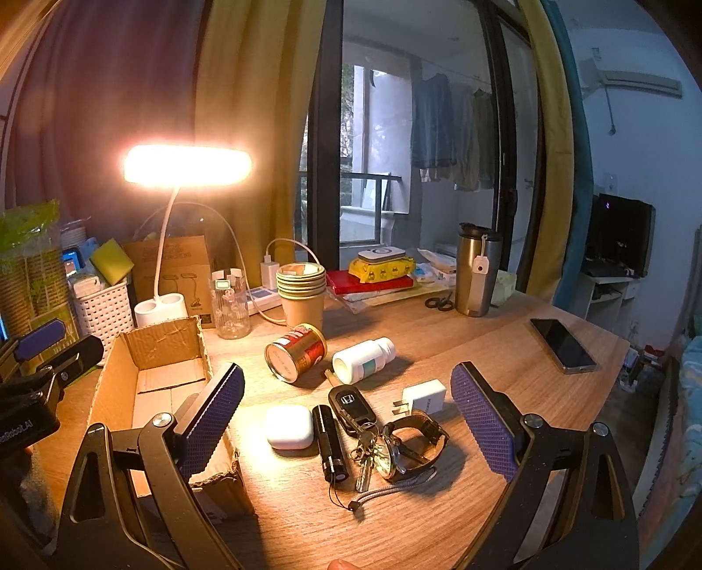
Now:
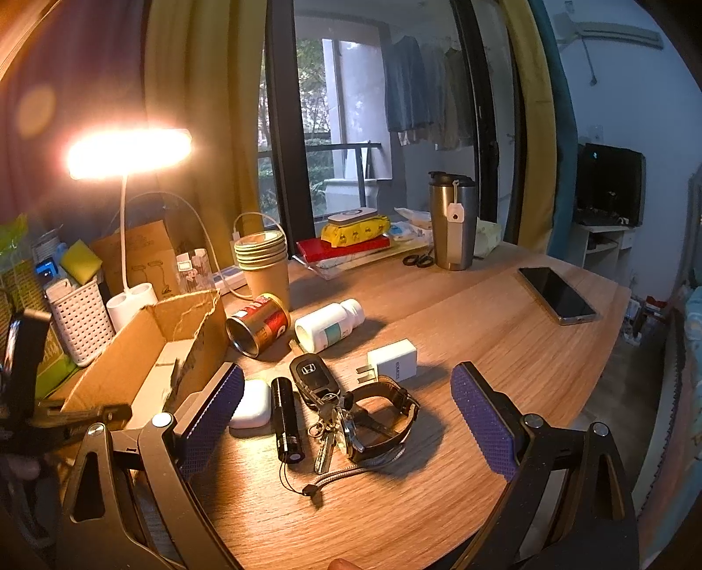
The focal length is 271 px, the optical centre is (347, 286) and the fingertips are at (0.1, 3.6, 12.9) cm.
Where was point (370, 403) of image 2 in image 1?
[402, 432]
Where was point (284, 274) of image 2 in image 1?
[321, 306]
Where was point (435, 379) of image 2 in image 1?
[457, 414]
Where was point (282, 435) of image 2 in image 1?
[329, 458]
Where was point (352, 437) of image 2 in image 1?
[396, 461]
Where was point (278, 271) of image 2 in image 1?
[316, 303]
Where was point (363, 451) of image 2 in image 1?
[404, 473]
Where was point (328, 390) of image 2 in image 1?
[367, 419]
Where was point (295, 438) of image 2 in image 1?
[340, 461]
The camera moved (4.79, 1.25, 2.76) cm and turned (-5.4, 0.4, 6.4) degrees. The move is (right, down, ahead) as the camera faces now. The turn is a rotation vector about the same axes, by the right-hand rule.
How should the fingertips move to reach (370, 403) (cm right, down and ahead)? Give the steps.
Same point in image 1: (402, 432)
Lens distortion: too large to triangulate
Depth by eye ≈ 22.4 cm
Right of the camera ≈ 2.1 cm
Down from the camera ≈ 10.4 cm
Offset = (right, down, depth) − fingertips = (2.1, 10.4, 22.4) − (0.1, 3.6, 12.9) = (2.0, 6.8, 9.5) cm
Between the fingers? no
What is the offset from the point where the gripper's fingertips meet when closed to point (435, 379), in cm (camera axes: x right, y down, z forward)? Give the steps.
Same point in image 1: (457, 414)
Lens distortion: too large to triangulate
Depth by eye ≈ 23.8 cm
Right of the camera ≈ 8.4 cm
Down from the camera ≈ 8.9 cm
Offset = (right, down, depth) − fingertips = (8.4, 8.9, 23.8) − (0.1, 3.6, 12.9) = (8.3, 5.3, 10.9) cm
Between the fingers? no
